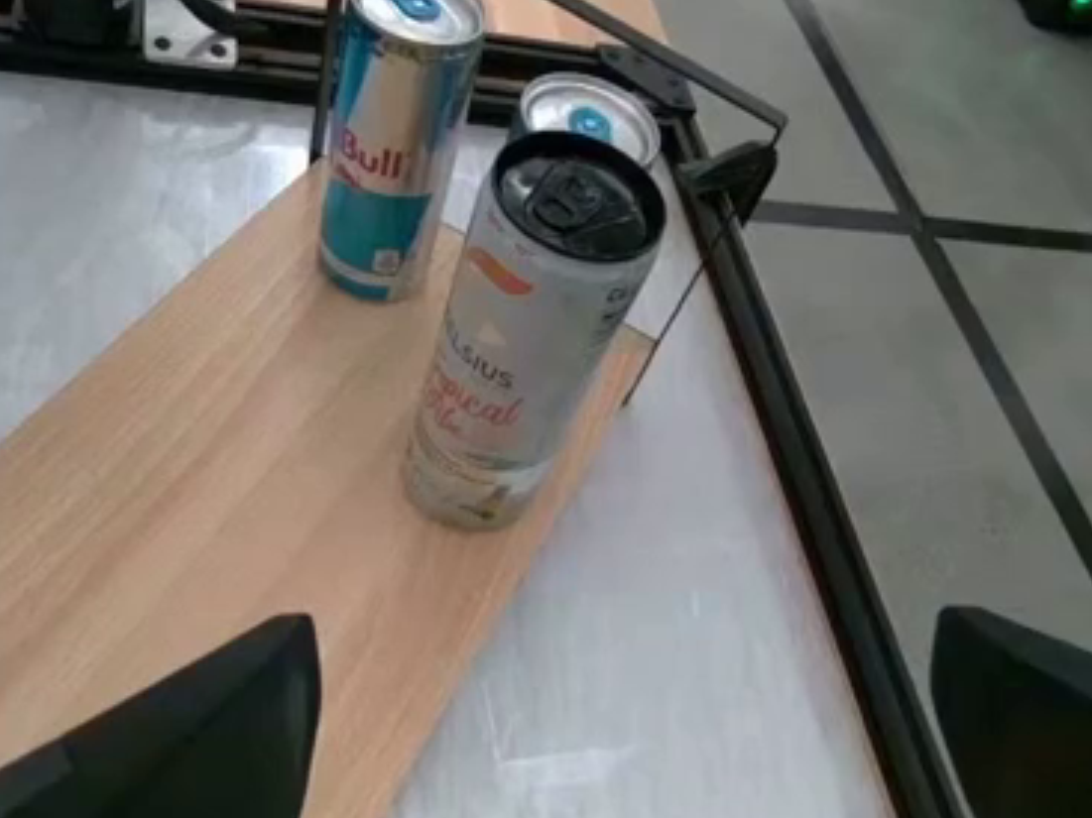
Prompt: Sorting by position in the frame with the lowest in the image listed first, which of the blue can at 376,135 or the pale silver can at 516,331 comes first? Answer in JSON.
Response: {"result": "the pale silver can"}

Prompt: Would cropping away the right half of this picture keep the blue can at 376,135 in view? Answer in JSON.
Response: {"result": "yes"}

